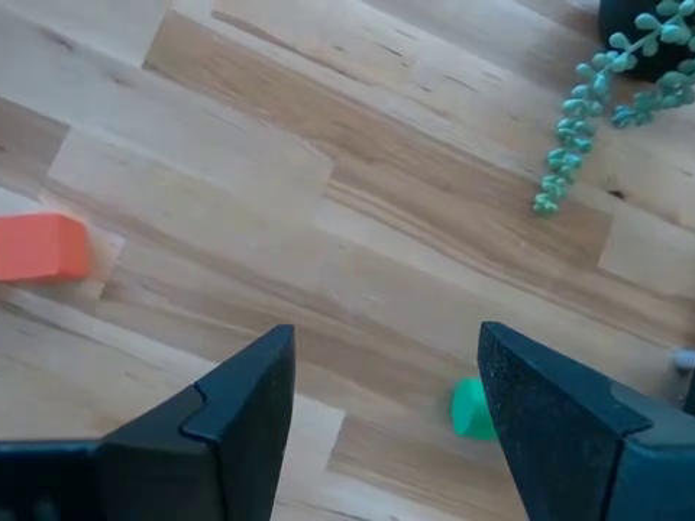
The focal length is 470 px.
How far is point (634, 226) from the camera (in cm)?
29.2
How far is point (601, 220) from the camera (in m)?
0.289
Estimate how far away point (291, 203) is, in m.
0.263
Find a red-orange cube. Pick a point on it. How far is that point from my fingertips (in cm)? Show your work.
Where the fingertips would meet: at (393, 341), depth ~ 10.9 cm
Red-orange cube: at (38, 240), depth ~ 21.4 cm
Ahead = object depth - fingertip depth = 21.4 - 10.9 = 10.5 cm
Right of the fingertips ~ -15.3 cm
Down from the fingertips ~ -2.8 cm
Total distance = sqrt(ahead**2 + right**2 + down**2) = sqrt(10.5**2 + (-15.3)**2 + (-2.8)**2) = 18.8 cm
